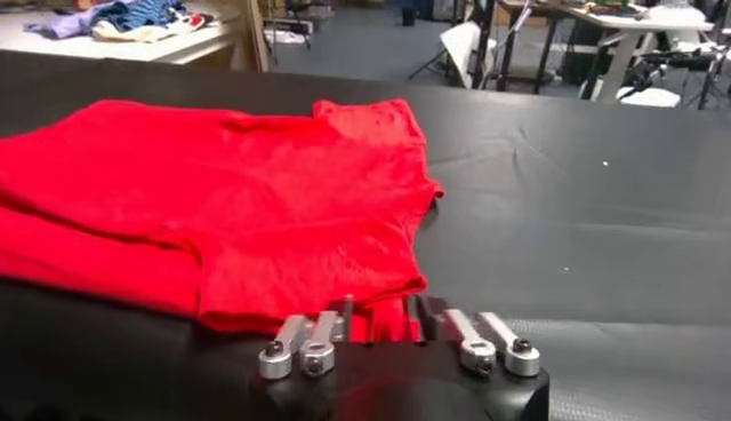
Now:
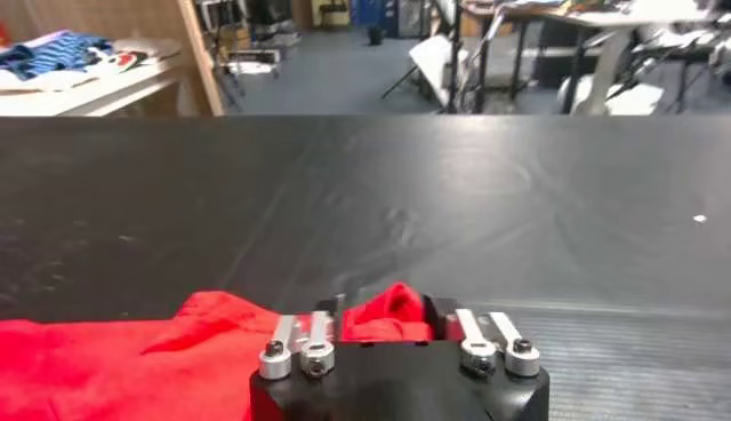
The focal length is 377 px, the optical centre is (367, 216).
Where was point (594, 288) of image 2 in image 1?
[522, 188]
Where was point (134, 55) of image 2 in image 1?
[202, 17]
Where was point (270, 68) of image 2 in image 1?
[303, 39]
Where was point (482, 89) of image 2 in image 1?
[505, 79]
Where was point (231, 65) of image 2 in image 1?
[266, 33]
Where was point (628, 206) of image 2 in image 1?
[563, 153]
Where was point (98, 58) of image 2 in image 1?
[176, 18]
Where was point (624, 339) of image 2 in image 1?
[528, 209]
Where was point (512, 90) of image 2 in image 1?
[536, 83]
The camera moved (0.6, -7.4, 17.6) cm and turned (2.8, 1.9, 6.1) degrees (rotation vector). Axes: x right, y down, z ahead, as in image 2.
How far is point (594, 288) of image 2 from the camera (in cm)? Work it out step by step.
Same point in image 1: (522, 188)
Lens distortion: small
Without the rotation = (522, 188) rotated by (-2.8, -1.9, -6.1) degrees = (504, 191)
Disparity in y = 191 − 288 = -97 px
Pixels from centre = 191 − 216 = -25 px
Depth = (focal length × move down − pixels from centre × move ahead) ÷ disparity = (377 × (-7.4) − (-25) × 17.6) ÷ (-97) = (-2789.8 − (-440)) ÷ (-97) = -2349.8 ÷ (-97) = 24.2 cm
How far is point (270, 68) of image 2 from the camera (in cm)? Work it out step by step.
Same point in image 1: (303, 39)
Lens distortion: small
Without the rotation = (303, 39) rotated by (-2.8, -1.9, -6.1) degrees = (274, 68)
Disparity in x = 274 − 270 = 4 px, too small to triangulate
Depth ≈ 430.1 cm
